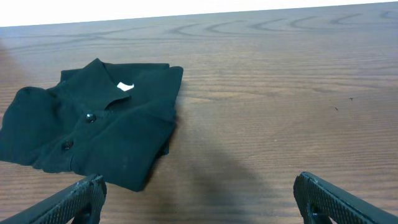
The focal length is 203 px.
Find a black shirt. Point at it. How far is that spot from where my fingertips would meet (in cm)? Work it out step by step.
Where the fingertips would meet: pixel (197, 183), depth ≈ 9.5 cm
Black shirt: pixel (93, 130), depth ≈ 22.4 cm
Ahead = object depth − fingertip depth = 22.4 − 9.5 = 12.9 cm
Right of the fingertips ≈ -11.7 cm
Down from the fingertips ≈ -1.4 cm
Straight-line distance = √(ahead² + right² + down²) = √(12.9² + (-11.7)² + (-1.4)²) = 17.5 cm
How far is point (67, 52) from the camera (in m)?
0.441
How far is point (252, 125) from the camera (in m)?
0.283
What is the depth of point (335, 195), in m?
0.069
